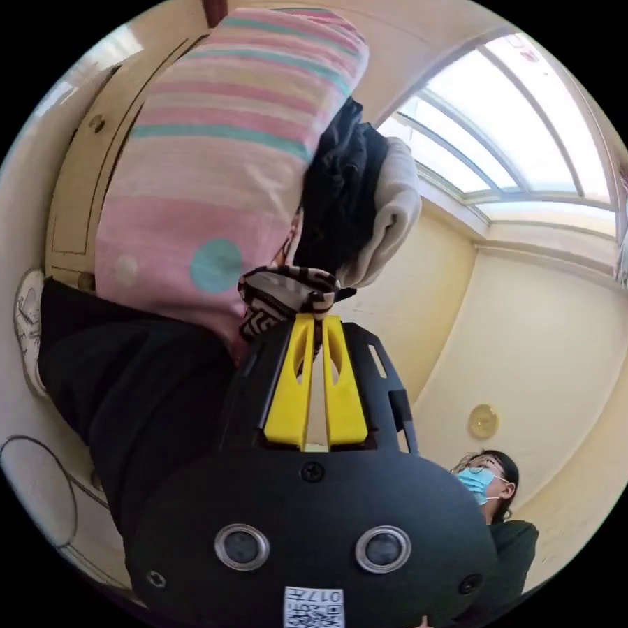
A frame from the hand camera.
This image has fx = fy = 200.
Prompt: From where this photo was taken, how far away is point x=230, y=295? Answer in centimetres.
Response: I'd say 24.8 centimetres.

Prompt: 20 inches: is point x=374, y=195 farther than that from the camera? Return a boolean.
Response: False

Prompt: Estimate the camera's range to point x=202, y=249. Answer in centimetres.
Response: The camera is 21.7 centimetres from point x=202, y=249.

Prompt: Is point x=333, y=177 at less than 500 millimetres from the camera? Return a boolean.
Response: True

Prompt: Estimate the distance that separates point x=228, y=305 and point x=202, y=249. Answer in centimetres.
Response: 8.1 centimetres

